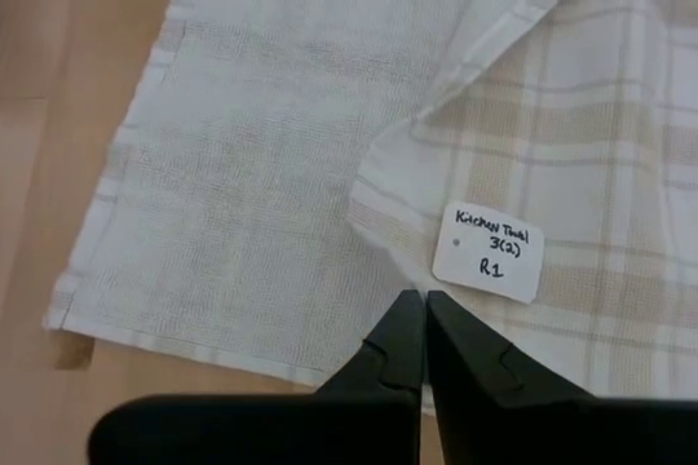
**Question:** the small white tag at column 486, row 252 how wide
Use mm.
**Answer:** 47 mm

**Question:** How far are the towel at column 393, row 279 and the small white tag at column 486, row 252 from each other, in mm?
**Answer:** 43 mm

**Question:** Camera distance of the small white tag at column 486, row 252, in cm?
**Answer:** 18.4 cm

